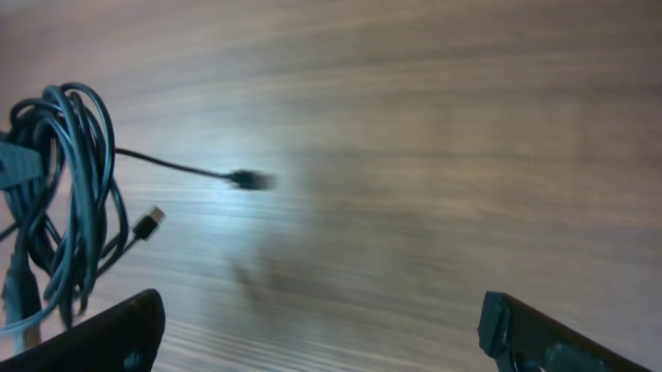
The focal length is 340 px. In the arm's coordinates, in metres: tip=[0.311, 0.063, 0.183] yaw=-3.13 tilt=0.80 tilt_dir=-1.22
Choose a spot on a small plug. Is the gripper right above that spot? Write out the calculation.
Small plug: at (249, 180)
Going straight down, the gripper lands at: (405, 299)
Error right in the picture ≈ -0.157 m
Error up in the picture ≈ 0.118 m
Picture right, in the arm's axes = (cos(yaw), sin(yaw)) = (cos(-3.13), sin(-3.13)) = (-1.000, -0.012)
Picture up, in the arm's axes = (-sin(yaw), cos(yaw)) = (0.012, -1.000)
Move = error right × picture right + error up × picture up = -0.157 × (-1.000, -0.012) + 0.118 × (0.012, -1.000) = (0.158, -0.116) m
New position = tip + move = (0.311, 0.063) + (0.158, -0.116) = (0.469, -0.053) m
Distance to move = √(0.158² + (-0.116)²) = 0.196 m
Lined up (within 0.02 m)? 0.196 ≥ 0.02, so no
